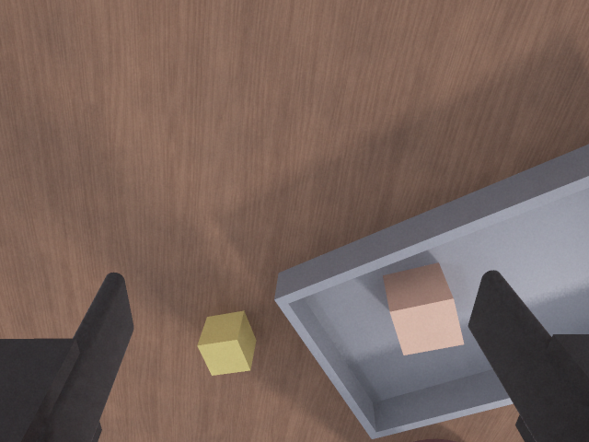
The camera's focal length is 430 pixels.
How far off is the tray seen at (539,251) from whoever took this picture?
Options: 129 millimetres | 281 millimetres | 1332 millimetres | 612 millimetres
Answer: 281 millimetres
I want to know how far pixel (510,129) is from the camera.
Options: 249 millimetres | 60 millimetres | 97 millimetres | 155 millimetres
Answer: 249 millimetres
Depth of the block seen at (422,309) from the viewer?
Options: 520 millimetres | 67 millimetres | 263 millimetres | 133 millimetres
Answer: 263 millimetres
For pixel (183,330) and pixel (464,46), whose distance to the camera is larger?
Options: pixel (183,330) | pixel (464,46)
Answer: pixel (183,330)
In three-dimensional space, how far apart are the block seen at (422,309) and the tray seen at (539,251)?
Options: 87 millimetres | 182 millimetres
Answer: 87 millimetres
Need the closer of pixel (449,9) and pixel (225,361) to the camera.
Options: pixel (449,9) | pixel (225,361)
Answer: pixel (449,9)
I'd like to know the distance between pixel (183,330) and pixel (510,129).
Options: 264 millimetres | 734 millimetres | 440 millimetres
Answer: 264 millimetres
